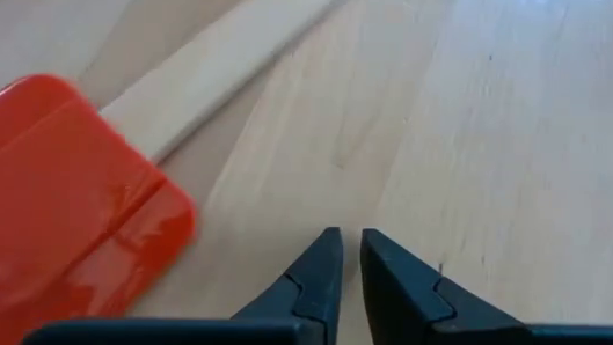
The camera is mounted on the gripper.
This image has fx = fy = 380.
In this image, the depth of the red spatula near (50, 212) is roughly 9.0 centimetres.
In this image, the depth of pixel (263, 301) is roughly 6.4 centimetres.
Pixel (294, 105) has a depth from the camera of 11.5 centimetres.
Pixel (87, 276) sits 9.0 centimetres from the camera.
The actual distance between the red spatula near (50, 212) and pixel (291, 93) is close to 7.1 centimetres.
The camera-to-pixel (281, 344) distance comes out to 3.5 centimetres.
